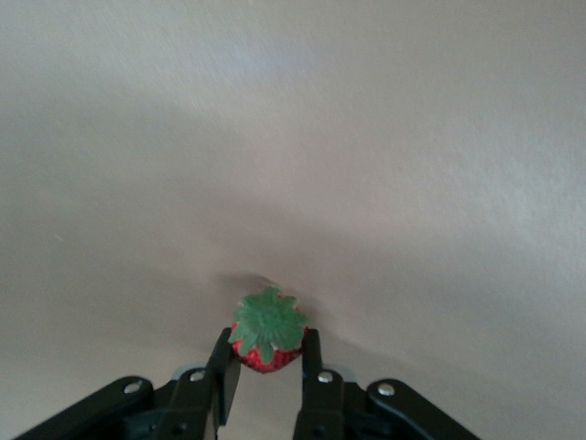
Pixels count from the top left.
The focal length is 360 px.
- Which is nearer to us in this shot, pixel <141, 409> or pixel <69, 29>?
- Pixel <141, 409>.
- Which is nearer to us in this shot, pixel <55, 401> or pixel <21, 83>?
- Pixel <21, 83>.
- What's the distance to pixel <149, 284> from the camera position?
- 16.6 cm.
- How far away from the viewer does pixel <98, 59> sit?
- 14.9 cm.
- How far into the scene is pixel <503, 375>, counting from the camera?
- 16.6 cm.
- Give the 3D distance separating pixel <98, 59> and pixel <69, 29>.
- 1.6 cm.
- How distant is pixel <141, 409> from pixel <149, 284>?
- 7.0 cm.
